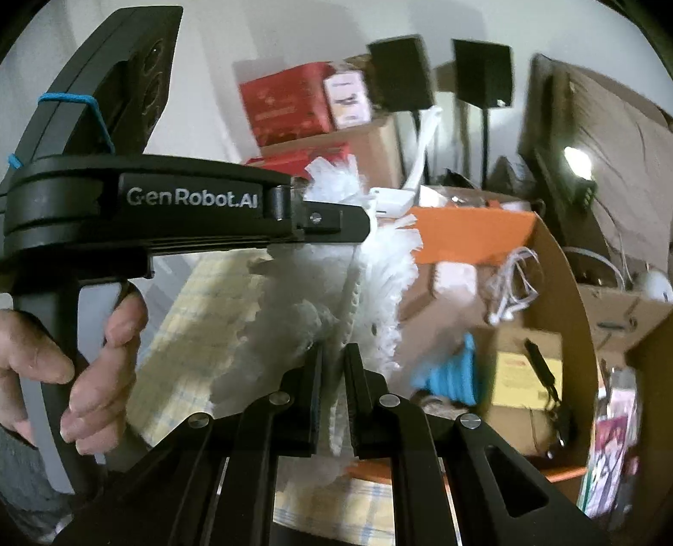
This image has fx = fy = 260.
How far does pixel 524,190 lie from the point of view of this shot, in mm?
~646 millimeters

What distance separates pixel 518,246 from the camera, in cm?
~29.6 centimeters

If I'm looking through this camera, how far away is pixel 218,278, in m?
~0.465 meters

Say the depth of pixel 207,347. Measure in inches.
~14.1 inches

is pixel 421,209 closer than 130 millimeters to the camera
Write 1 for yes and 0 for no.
0

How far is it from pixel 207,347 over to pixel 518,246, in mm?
~474 millimeters

